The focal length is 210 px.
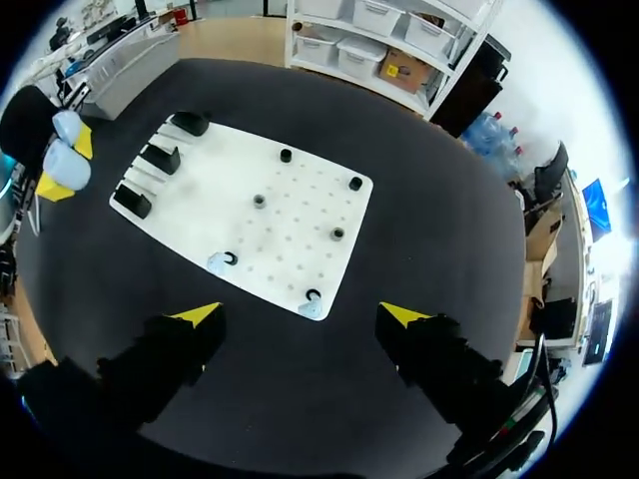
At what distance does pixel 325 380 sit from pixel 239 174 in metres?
0.225

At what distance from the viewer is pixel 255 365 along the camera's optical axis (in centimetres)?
16.1

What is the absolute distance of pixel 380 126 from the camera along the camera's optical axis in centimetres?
26.1

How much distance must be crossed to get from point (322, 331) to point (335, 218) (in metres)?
0.110

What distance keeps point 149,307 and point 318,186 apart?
22.0 centimetres

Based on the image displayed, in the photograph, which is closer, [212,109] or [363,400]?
[363,400]

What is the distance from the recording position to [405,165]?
0.800 ft

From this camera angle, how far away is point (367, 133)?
0.253 meters

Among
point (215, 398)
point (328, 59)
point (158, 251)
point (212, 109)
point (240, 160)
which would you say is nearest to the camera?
point (215, 398)

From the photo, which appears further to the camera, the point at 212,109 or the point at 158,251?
the point at 212,109

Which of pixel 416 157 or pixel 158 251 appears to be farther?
pixel 416 157

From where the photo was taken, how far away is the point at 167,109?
0.796 ft

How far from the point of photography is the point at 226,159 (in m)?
0.214

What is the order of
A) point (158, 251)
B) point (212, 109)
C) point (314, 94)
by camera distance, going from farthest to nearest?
point (314, 94) > point (212, 109) > point (158, 251)

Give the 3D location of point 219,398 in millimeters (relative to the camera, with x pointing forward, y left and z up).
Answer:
(145, 86, -162)

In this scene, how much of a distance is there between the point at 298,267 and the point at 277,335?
0.215 feet

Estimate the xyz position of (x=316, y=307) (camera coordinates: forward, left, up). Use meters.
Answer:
(0.149, -0.007, -0.056)

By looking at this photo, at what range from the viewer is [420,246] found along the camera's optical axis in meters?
0.212

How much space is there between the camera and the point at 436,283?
20.1 centimetres

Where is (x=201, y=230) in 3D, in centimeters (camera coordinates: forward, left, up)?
(18.9, 10.3, 0.2)

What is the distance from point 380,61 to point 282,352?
1.781 metres

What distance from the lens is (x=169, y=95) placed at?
10.03 inches

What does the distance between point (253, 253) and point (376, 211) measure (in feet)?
0.442
